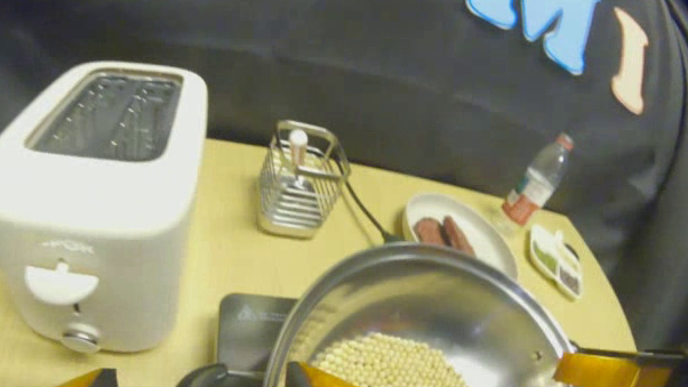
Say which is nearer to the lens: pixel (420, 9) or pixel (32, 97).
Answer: pixel (32, 97)
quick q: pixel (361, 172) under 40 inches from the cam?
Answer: yep
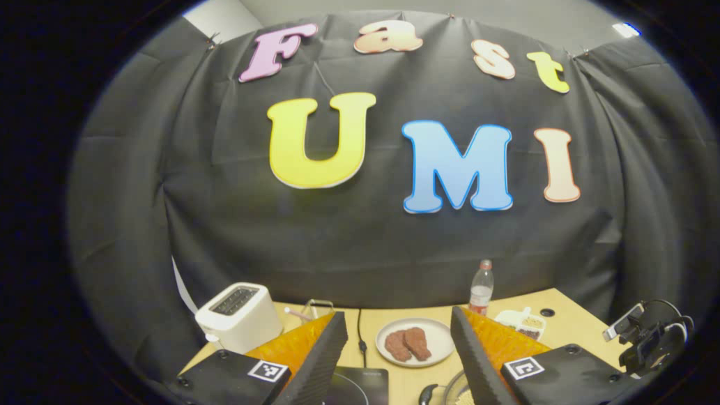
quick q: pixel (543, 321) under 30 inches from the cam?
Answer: yep
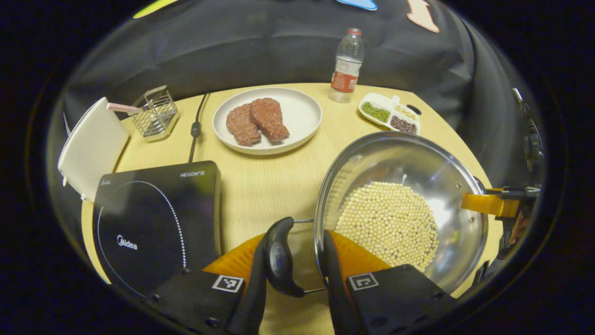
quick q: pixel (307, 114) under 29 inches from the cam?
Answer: yep
